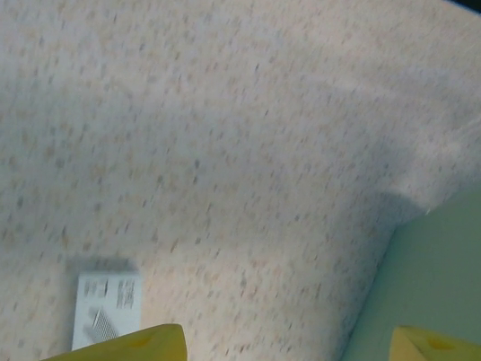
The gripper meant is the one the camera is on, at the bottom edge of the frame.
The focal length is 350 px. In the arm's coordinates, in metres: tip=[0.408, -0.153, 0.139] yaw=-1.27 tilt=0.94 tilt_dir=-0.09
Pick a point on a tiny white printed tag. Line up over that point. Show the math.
Tiny white printed tag: pixel (108, 308)
Going straight down, the gripper lands at: (185, 346)
Offset right in the image ≈ -0.043 m
Offset up in the image ≈ 0.017 m
Image right, in the arm's axes = (cos(yaw), sin(yaw)) = (cos(-1.27), sin(-1.27)) = (0.296, -0.955)
Image up, in the arm's axes = (-sin(yaw), cos(yaw)) = (0.955, 0.296)
Move = offset right · image right + offset up · image up = -0.043 · (0.296, -0.955) + 0.017 · (0.955, 0.296) = (0.004, 0.046) m
New position = tip + move = (0.408, -0.153) + (0.004, 0.046) = (0.412, -0.107) m
Distance to move = √(0.004² + 0.046²) = 0.046 m
Already lined up (within 0.02 m)? 0.046 ≥ 0.02, so no
